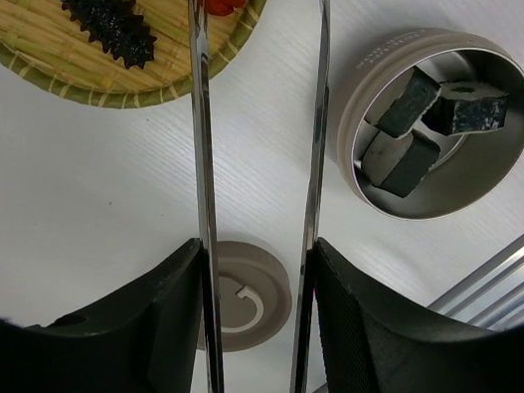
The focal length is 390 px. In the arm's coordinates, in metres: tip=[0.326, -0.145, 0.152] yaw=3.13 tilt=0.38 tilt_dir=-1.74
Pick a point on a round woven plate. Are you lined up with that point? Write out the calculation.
Round woven plate: at (30, 49)
Where the gripper would land: (245, 131)
Error right in the picture ≈ -0.122 m
Error up in the picture ≈ 0.060 m
Picture right, in the arm's axes = (cos(yaw), sin(yaw)) = (cos(3.13), sin(3.13)) = (-1.000, 0.012)
Picture up, in the arm's axes = (-sin(yaw), cos(yaw)) = (-0.012, -1.000)
Move = error right × picture right + error up × picture up = -0.122 × (-1.000, 0.012) + 0.060 × (-0.012, -1.000) = (0.121, -0.061) m
Target = tip + move = (0.326, -0.145) + (0.121, -0.061) = (0.447, -0.206) m
Length of the move = √(0.121² + (-0.061)²) = 0.136 m
Lined up (within 0.02 m)? 0.136 ≥ 0.02, so no
